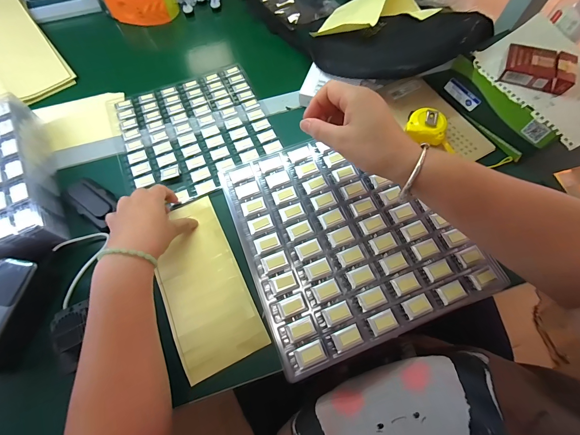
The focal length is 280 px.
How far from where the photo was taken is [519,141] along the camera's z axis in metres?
0.440

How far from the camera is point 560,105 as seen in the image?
1.312 feet

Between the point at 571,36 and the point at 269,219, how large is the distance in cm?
53.0

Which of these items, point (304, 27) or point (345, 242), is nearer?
point (345, 242)

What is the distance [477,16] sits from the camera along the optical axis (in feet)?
1.472

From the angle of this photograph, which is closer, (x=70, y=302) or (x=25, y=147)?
(x=70, y=302)

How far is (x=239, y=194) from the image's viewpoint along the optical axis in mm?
372

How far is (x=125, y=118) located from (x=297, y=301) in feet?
1.484

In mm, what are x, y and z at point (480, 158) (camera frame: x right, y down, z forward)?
(311, -97, 463)

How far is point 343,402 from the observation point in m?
0.295

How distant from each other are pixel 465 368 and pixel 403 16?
20.99 inches

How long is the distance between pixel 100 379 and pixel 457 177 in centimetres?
37.6

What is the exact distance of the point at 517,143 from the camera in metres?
0.442

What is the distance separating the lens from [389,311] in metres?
0.312

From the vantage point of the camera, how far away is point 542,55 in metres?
0.406

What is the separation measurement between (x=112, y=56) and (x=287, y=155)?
56.5 cm

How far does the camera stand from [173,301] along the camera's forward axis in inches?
15.03

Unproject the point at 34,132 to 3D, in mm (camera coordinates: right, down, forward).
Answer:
(-412, -137, 456)

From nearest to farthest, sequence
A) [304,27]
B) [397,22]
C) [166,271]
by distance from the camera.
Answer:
[166,271], [397,22], [304,27]

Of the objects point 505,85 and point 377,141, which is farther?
point 505,85

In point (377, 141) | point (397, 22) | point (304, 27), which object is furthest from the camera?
point (304, 27)

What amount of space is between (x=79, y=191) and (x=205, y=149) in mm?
196

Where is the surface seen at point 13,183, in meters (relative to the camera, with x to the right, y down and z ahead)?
(-0.373, -0.046, 0.382)
